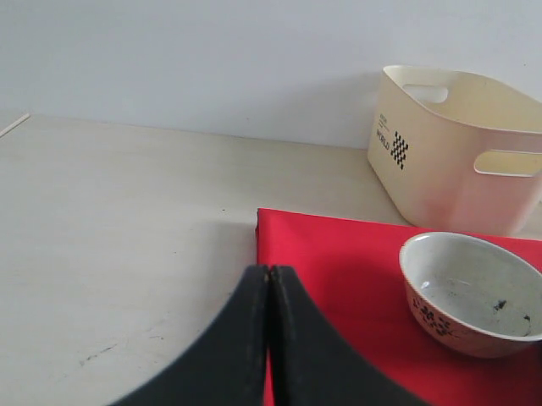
**Which of the point at (x=205, y=249) or the point at (x=515, y=231) is the shorter distance from the camera?**
point at (x=205, y=249)

**Does the camera see the point at (x=404, y=360) from a shorter distance than the point at (x=185, y=134)? True or false?**
True

**Would you say the point at (x=241, y=339) or the point at (x=467, y=127) is farther from the camera?**
point at (x=467, y=127)

**So how far away from us is the point at (x=399, y=391) in this picture? Measure in mm. Digits only.**
62

